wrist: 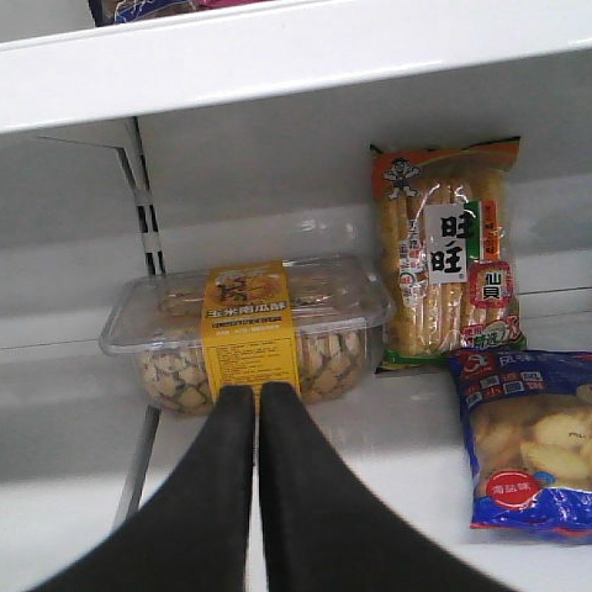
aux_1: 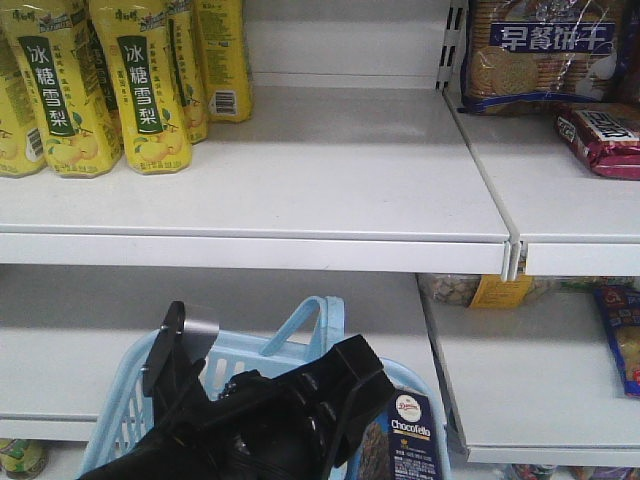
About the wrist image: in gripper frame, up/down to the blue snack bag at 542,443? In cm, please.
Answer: Moving 17.6 centimetres down aligns it.
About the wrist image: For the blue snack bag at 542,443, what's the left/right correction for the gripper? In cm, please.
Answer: Roughly 19.3 centimetres right for the blue snack bag at 542,443.
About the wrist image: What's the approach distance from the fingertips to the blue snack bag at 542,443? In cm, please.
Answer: 23.3 centimetres ahead.
